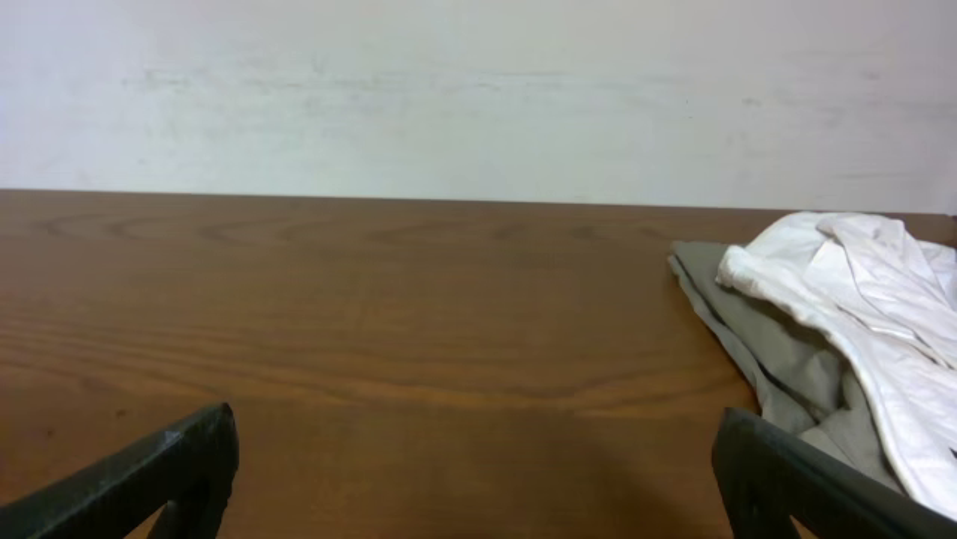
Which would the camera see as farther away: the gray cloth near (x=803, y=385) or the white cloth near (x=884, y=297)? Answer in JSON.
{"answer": "white cloth"}
